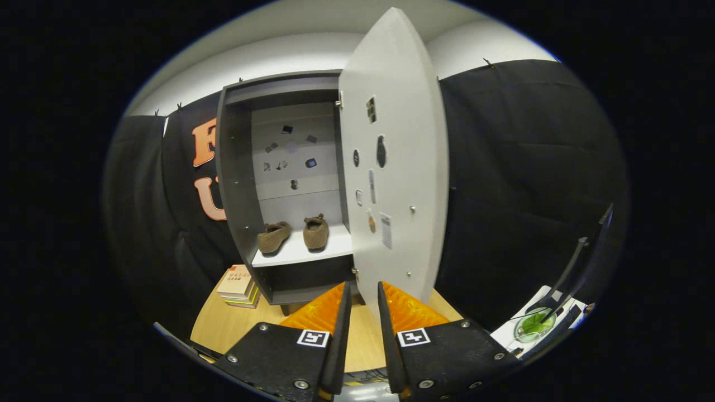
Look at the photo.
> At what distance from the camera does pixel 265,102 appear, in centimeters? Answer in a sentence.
Pixel 265,102 appears at a camera distance of 45.0 centimeters.
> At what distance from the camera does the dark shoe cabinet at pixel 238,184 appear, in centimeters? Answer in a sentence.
The dark shoe cabinet at pixel 238,184 appears at a camera distance of 47.5 centimeters.
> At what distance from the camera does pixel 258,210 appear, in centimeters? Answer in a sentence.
Pixel 258,210 appears at a camera distance of 65.6 centimeters.
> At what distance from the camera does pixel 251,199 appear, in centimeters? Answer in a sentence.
Pixel 251,199 appears at a camera distance of 58.9 centimeters.
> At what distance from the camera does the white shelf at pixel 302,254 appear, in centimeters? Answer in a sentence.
The white shelf at pixel 302,254 appears at a camera distance of 51.9 centimeters.
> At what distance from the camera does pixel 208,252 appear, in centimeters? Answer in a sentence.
Pixel 208,252 appears at a camera distance of 77.3 centimeters.
